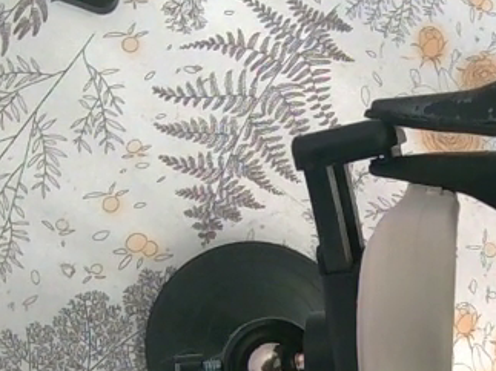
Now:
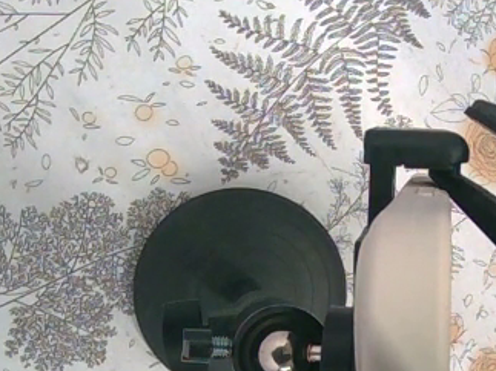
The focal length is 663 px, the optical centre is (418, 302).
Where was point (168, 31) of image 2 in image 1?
[110, 122]
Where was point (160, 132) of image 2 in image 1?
[131, 217]
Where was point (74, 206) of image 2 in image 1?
[73, 310]
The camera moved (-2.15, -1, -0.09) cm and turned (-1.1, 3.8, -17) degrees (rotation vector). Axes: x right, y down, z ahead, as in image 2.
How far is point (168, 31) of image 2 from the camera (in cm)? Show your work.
Match in image 1: (110, 122)
Lens distortion: small
With the camera's turn undone = (110, 122) rotated by (1.1, -3.8, 17) degrees = (125, 10)
Disparity in x = 125 - 168 = -43 px
Pixels from centre = 125 - 418 = -293 px
Depth = (focal length * move right - pixels from centre * move ahead) / disparity = (663 * (-2.15) - (-293) * (-0.09)) / (-43) = (-1425.45 - 26.37) / (-43) = -1451.82 / (-43) = 33.8 cm
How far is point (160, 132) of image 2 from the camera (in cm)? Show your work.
Match in image 1: (131, 217)
Lens distortion: small
With the camera's turn undone = (131, 217) rotated by (1.1, -3.8, 17) degrees = (118, 112)
Disparity in x = 118 - 160 = -42 px
Pixels from centre = 118 - 418 = -300 px
Depth = (focal length * move right - pixels from centre * move ahead) / disparity = (663 * (-2.15) - (-300) * (-0.09)) / (-42) = (-1425.45 - 27) / (-42) = -1452.45 / (-42) = 34.6 cm
